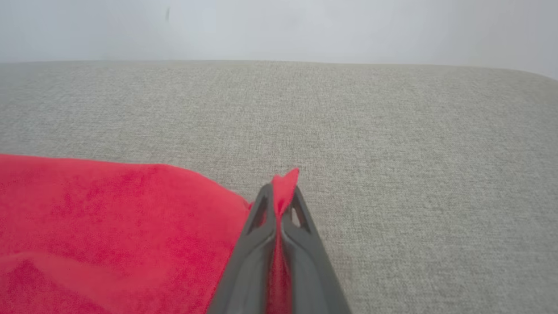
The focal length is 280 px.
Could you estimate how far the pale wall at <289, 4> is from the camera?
About 379 millimeters.
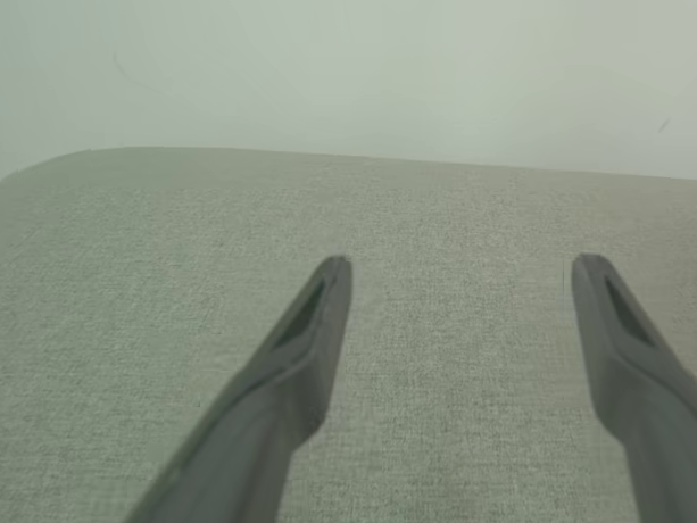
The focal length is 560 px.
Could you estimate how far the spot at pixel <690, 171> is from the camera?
About 572 millimeters.
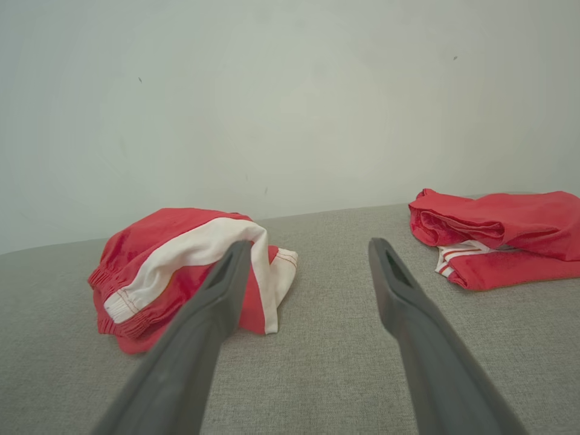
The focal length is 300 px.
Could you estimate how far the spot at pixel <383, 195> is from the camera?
About 598 millimeters.
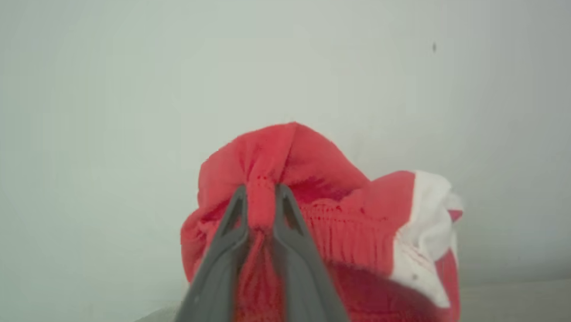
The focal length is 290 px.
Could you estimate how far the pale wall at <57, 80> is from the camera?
About 328 millimeters.
